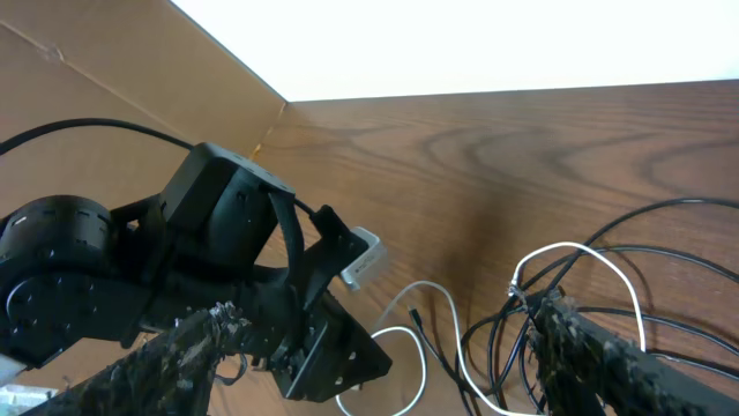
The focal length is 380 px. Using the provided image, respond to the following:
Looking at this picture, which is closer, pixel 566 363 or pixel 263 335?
pixel 566 363

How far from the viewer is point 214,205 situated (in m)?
0.222

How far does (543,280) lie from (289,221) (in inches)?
10.83

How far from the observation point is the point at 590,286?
35.1cm

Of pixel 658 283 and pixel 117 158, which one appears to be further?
pixel 117 158

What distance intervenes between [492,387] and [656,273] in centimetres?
18.0

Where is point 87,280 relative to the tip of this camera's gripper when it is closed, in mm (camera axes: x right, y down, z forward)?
(-136, 2, 87)

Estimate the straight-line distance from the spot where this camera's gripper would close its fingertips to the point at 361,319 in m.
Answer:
0.419

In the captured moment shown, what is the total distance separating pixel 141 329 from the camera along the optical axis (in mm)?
217

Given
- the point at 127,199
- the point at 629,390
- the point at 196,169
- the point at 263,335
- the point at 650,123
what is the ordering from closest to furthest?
1. the point at 629,390
2. the point at 196,169
3. the point at 263,335
4. the point at 650,123
5. the point at 127,199

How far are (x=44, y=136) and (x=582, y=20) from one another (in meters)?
0.870

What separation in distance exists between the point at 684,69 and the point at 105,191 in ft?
3.094

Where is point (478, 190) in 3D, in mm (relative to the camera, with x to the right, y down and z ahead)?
(144, -20, 481)

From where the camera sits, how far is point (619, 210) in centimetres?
36.6

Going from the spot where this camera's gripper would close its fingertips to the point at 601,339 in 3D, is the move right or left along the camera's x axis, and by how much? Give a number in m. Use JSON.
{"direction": "right", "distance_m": 0.044}

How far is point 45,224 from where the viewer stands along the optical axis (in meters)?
0.191

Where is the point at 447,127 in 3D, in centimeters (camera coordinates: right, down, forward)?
(12.4, -11.9, 57.0)

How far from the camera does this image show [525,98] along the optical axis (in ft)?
1.652

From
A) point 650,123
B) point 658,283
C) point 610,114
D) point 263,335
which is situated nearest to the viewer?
point 263,335

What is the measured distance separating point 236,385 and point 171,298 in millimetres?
447

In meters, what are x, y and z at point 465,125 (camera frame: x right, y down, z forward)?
(0.146, -0.118, 0.548)

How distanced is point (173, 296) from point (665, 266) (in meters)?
0.387

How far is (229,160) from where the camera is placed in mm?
220

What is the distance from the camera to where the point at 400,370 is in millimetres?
430

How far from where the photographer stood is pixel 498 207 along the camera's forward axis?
0.451 metres

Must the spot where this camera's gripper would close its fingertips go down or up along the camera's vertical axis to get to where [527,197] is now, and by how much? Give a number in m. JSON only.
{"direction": "up", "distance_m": 0.045}

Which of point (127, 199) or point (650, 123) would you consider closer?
point (650, 123)
